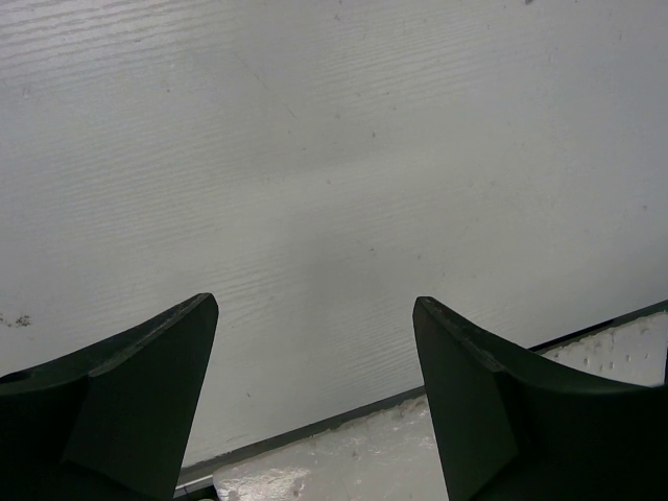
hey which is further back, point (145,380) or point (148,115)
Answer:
point (148,115)
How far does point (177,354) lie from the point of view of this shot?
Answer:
about 11.4 cm
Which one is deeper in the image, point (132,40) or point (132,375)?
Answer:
point (132,40)
